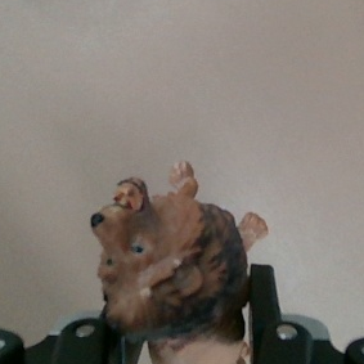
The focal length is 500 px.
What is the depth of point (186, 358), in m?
0.12
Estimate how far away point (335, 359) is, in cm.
11.5
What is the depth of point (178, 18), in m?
0.49
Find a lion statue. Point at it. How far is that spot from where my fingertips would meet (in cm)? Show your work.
Where the fingertips would meet: at (197, 313), depth ≈ 16.4 cm
Lion statue: at (177, 277), depth ≈ 11.0 cm
Ahead = object depth − fingertip depth = 11.0 − 16.4 = -5.4 cm
Right of the fingertips ≈ -0.1 cm
Down from the fingertips ≈ -2.9 cm
Straight-line distance = √(ahead² + right² + down²) = √((-5.4)² + (-0.1)² + (-2.9)²) = 6.1 cm
